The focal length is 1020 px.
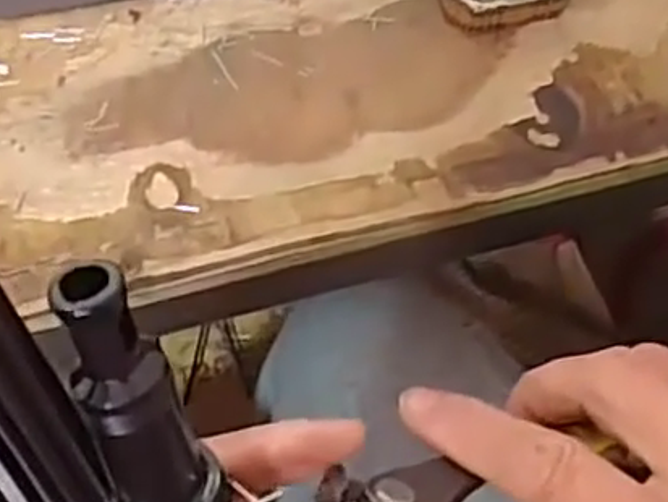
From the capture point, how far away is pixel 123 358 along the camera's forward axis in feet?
0.63

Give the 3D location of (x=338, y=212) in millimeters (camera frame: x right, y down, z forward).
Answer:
(2, -16, 426)

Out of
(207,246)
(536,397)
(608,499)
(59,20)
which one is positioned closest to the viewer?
(608,499)

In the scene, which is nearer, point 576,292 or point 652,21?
point 652,21

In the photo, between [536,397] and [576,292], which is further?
[576,292]

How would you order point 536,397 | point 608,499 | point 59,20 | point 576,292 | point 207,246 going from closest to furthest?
point 608,499, point 536,397, point 207,246, point 59,20, point 576,292

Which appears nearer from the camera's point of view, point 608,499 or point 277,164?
point 608,499

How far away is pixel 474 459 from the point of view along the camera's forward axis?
0.851 ft

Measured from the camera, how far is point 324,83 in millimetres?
454

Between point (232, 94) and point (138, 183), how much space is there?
0.06 m

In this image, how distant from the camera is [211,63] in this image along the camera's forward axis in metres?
0.46

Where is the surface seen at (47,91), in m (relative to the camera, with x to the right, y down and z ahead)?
(-0.129, -0.072, 0.460)

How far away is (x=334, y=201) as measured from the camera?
1.404 feet

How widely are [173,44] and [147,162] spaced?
0.210ft

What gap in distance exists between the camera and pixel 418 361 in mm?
535

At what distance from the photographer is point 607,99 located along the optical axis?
1.453ft

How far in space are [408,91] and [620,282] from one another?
740 mm

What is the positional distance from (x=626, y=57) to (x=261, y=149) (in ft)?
0.56

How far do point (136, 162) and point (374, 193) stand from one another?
0.341 ft

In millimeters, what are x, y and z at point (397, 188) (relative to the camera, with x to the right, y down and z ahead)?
(27, -26, 429)

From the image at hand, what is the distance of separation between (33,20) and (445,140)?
0.20 meters

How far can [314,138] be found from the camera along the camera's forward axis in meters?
0.44

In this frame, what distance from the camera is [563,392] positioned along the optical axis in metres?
0.28
